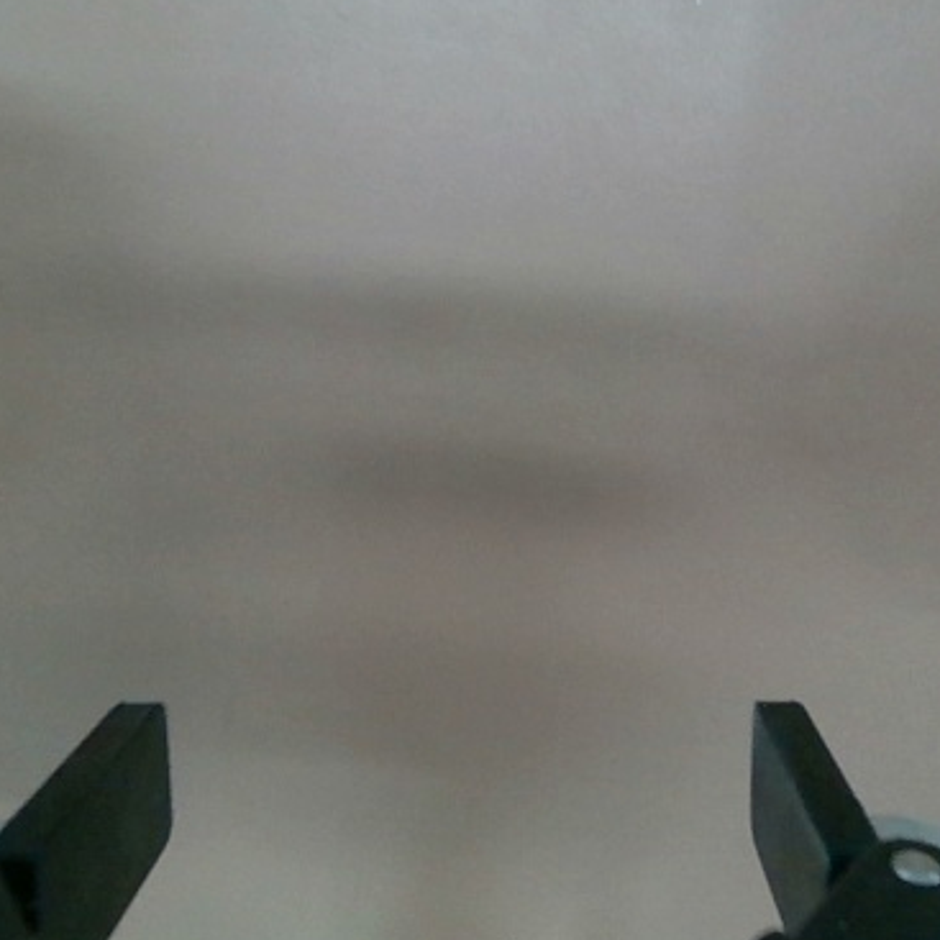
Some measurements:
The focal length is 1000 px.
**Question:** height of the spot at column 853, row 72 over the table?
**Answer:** 0.000 meters

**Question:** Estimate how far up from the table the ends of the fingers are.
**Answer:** 0.374 meters

